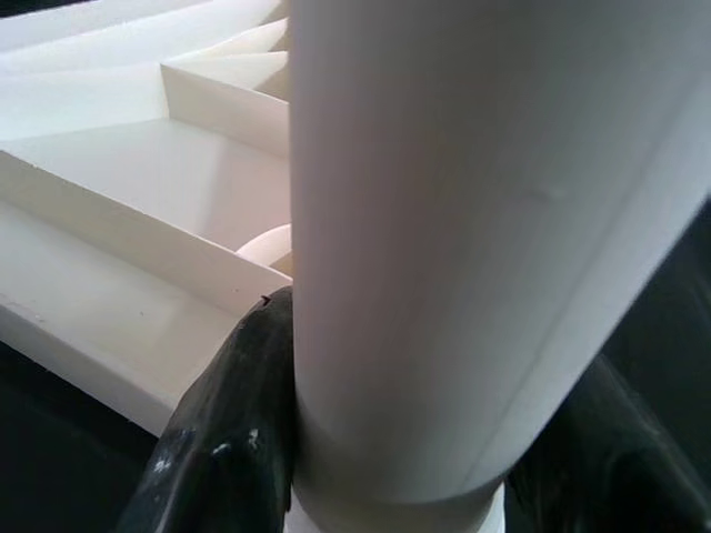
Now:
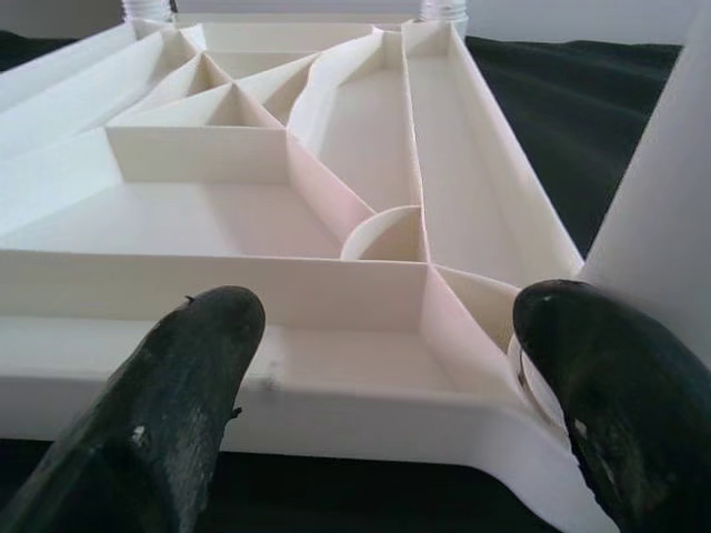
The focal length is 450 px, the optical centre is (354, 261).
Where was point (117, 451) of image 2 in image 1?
on the gripper
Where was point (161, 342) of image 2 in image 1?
on the gripper
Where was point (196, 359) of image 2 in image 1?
on the gripper
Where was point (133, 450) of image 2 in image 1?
on the gripper
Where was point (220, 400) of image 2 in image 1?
on the gripper
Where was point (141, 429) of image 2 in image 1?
on the gripper
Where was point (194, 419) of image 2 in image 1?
on the gripper
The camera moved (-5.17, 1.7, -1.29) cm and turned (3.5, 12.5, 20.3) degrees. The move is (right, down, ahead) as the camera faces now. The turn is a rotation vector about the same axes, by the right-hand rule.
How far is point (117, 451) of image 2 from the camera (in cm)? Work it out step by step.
Same point in image 1: it moves with the camera, so can't triangulate
Depth ≈ 5.5 cm
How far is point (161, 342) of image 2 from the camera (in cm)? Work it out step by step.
Same point in image 1: it moves with the camera, so can't triangulate
Depth ≈ 6.8 cm
